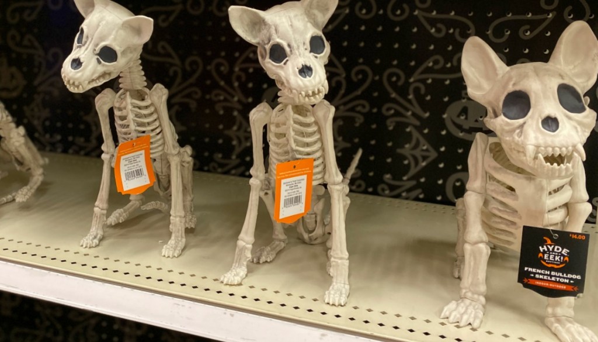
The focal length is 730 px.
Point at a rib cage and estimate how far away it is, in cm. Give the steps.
Position in the image: (510, 201)
Endpoints: (486, 193), (566, 218)
Apparent size = sqrt((566 - 486)^2 + (218 - 193)^2) = 84 px
Real size: about 10.1 cm
Depth = focal length * real size / apparent size = 730 * 10.1 / 84 = 87.8 cm
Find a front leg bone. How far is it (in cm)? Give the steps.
Position in the image: (334, 210)
Endpoints: (324, 100), (340, 306)
Apparent size = sqrt((340 - 324)^2 + (306 - 100)^2) = 207 px
Real size: about 26.1 cm
Depth = focal length * real size / apparent size = 730 * 26.1 / 207 = 92.0 cm
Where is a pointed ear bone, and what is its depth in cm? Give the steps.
Position in the image: (480, 68)
Endpoints: (477, 37), (483, 103)
Apparent size = sqrt((483 - 477)^2 + (103 - 37)^2) = 66 px
Real size: about 7.9 cm
Depth = focal length * real size / apparent size = 730 * 7.9 / 66 = 87.4 cm
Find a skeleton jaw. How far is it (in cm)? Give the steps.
Position in the image: (550, 159)
Endpoints: (518, 157), (584, 159)
Apparent size = sqrt((584 - 518)^2 + (159 - 157)^2) = 66 px
Real size: about 7.2 cm
Depth = focal length * real size / apparent size = 730 * 7.2 / 66 = 79.6 cm
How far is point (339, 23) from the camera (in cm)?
118.9
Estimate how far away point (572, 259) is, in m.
0.82
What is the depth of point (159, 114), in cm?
103.3
